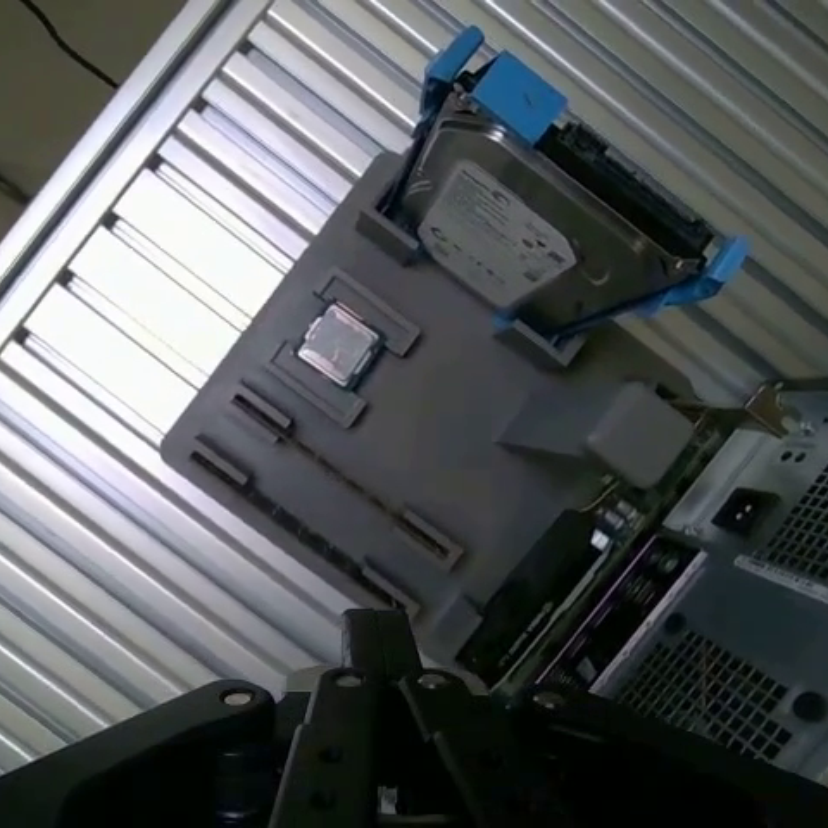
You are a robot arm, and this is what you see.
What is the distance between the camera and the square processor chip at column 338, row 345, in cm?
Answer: roughly 35.1 cm
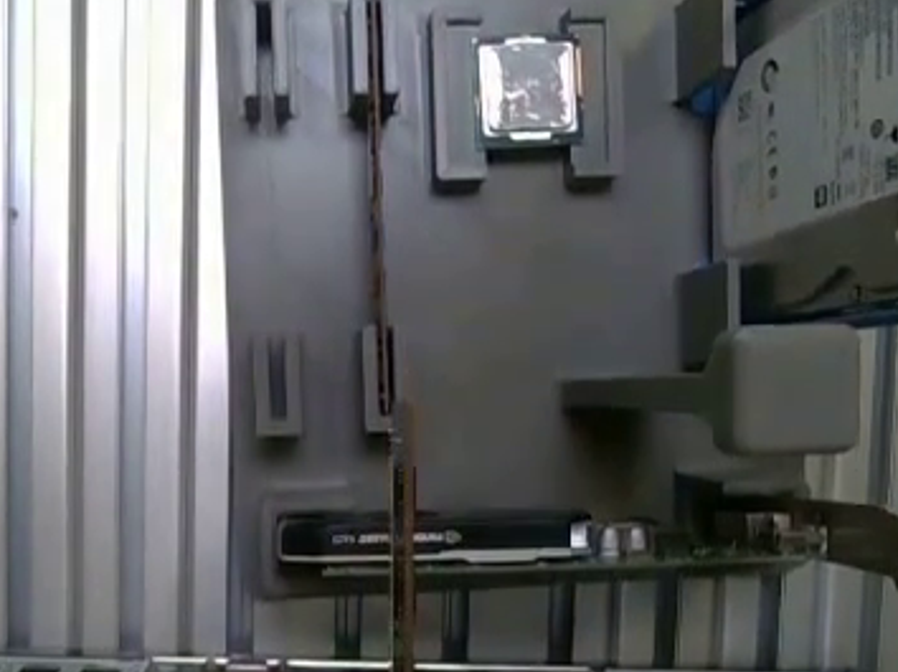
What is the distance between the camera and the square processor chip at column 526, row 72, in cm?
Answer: roughly 33.1 cm
